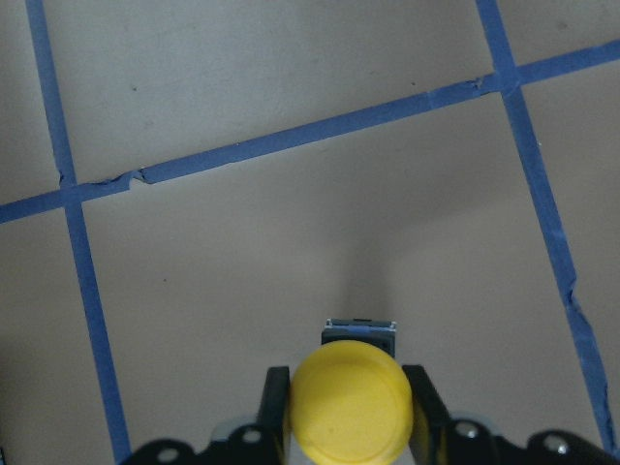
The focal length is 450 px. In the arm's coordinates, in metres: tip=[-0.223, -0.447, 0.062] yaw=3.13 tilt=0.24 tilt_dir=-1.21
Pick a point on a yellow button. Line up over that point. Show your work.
Yellow button: pixel (352, 411)
Spot straight below the gripper: (345, 394)
Offset right in the picture ≈ 0.002 m
Offset up in the picture ≈ 0.000 m
Picture right, in the arm's axes = (cos(yaw), sin(yaw)) = (cos(3.13), sin(3.13)) = (-1.000, 0.012)
Picture up, in the arm's axes = (-sin(yaw), cos(yaw)) = (-0.012, -1.000)
Move = offset right · picture right + offset up · picture up = 0.002 · (-1.000, 0.012) + 0.000 · (-0.012, -1.000) = (-0.002, 0.000) m
New position = tip + move = (-0.223, -0.447) + (-0.002, 0.000) = (-0.225, -0.447) m
Length of the move = √((-0.002)² + 0.000²) = 0.002 m
Already lined up (within 0.02 m)? 0.002 < 0.02, so yes
